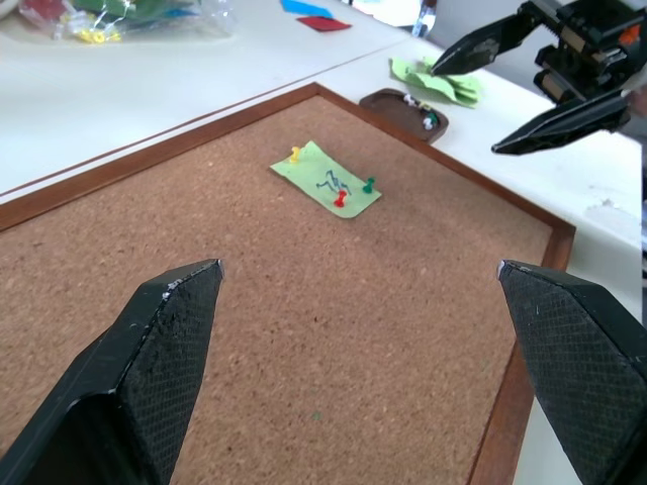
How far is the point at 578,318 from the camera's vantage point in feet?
0.236

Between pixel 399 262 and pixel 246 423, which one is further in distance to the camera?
pixel 399 262

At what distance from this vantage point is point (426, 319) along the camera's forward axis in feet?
0.796

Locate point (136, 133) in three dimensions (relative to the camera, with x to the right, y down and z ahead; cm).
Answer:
(-14.8, -8.8, 31.6)

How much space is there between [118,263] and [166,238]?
0.096 ft

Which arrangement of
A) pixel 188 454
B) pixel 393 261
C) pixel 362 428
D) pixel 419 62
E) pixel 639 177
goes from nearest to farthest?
1. pixel 188 454
2. pixel 362 428
3. pixel 393 261
4. pixel 639 177
5. pixel 419 62

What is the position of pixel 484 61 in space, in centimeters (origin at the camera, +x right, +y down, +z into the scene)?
(11.5, -13.0, 27.9)

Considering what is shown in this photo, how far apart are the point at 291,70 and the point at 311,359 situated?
373 millimetres

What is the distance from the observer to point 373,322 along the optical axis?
23.1cm

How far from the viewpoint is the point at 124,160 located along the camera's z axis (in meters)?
0.267

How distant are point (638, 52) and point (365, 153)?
19.5 centimetres

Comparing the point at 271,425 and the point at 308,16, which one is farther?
the point at 308,16

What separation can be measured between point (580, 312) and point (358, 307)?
6.61 inches

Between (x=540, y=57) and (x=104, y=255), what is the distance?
30.1 cm

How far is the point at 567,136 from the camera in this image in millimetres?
237

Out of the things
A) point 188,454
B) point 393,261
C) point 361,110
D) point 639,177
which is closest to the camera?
point 188,454

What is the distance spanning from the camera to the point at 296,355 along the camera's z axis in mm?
205

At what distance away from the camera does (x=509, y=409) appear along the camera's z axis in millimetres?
216

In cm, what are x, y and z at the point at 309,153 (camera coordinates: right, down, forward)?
(-1.1, -7.4, 32.5)

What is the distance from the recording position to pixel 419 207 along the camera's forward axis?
0.317 m

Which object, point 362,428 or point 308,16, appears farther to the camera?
point 308,16

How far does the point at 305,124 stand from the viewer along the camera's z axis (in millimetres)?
362

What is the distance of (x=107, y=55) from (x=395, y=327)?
38.6 centimetres
